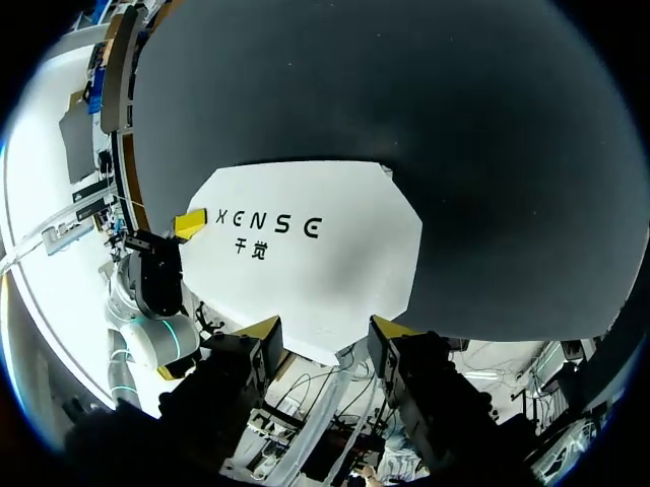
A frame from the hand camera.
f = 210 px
Q: The point at (272, 415) and the printed lid at (305, 265): which one is nearer to the camera?
A) the point at (272, 415)
B) the printed lid at (305, 265)
A: B
Q: Quick one: depth of the point at (406, 318)?
A) 0.238 meters
B) 0.112 meters
A: A
Q: Am I right that the point at (251, 275) is closer to the camera than the point at (350, 293), or not?
A) No
B) Yes
A: A
Q: So how far away from us is the point at (324, 344) in this picture?
A) 0.131 meters
B) 0.089 meters
C) 0.060 meters
A: A
Q: As seen in the photo, which lies farther from the camera: the point at (318, 383) or the point at (441, 86)?
A) the point at (318, 383)
B) the point at (441, 86)
A: A
